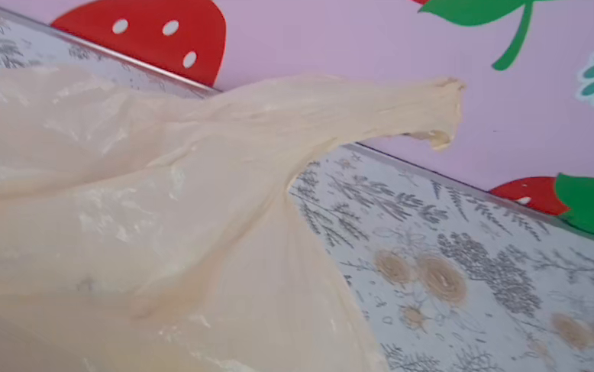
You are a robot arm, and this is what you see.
[request] How far back from the lens is the spot at (398,290)?
[reply] 411 millimetres
[request] Is the spot at (9,133) farther from the camera than the spot at (117,7), or is it the other way around?
[reply] the spot at (117,7)
[request] How far off is the spot at (519,176) from whoever took this picture?
[reply] 590 millimetres
[request] Where along the depth axis is the spot at (408,252), counting from the camera?
[reply] 445 millimetres
[request] Find the real distance, not the image one, between the spot at (120,295) and the spot at (9,133).
[reply] 99 millimetres
[request] farther from camera: the spot at (120,295) or the spot at (272,132)?
[reply] the spot at (272,132)
[request] What's the as-the-crow-flies distance from the spot at (398,290) to the spot at (117,7)?
[reply] 311 millimetres
